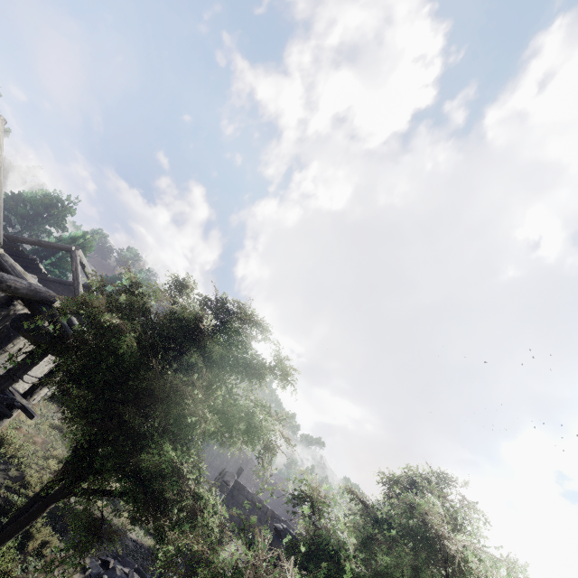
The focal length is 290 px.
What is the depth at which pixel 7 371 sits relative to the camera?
9.20 meters

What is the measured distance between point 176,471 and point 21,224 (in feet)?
124

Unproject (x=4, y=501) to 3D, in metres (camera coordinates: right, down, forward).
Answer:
(-9.27, 6.92, 9.40)

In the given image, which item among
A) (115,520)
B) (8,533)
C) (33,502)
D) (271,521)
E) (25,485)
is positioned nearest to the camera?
(8,533)

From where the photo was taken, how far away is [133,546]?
12477 millimetres

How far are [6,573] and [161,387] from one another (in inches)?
270

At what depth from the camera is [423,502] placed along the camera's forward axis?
3.91m

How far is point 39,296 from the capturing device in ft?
26.5

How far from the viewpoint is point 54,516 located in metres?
10.3

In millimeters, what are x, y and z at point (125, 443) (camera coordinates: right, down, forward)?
(-3796, 3607, 6730)

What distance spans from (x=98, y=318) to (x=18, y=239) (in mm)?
16530

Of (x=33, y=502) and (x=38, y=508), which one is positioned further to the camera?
(x=33, y=502)

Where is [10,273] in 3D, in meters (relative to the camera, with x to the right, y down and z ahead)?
(-8.16, -0.46, 8.46)

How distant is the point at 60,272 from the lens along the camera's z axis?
25469 millimetres

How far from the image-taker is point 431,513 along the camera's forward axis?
13.0 ft

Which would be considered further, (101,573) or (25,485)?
(25,485)

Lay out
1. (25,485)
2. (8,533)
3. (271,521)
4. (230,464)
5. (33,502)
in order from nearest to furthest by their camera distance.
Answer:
(8,533)
(33,502)
(25,485)
(271,521)
(230,464)

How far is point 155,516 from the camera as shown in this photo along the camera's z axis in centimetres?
571

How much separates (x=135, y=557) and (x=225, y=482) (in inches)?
165

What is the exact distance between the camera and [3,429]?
503 inches

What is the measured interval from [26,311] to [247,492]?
13584 millimetres

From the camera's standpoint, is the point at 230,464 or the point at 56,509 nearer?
the point at 56,509

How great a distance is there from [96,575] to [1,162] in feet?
46.7
